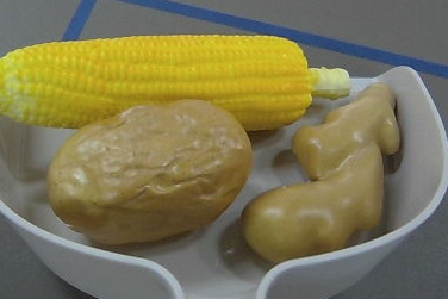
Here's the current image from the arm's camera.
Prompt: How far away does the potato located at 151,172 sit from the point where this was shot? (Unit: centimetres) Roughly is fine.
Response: 22 centimetres.

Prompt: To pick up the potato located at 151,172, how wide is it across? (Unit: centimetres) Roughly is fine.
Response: 6 centimetres.

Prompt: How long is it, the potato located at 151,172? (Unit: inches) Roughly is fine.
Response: 3 inches.

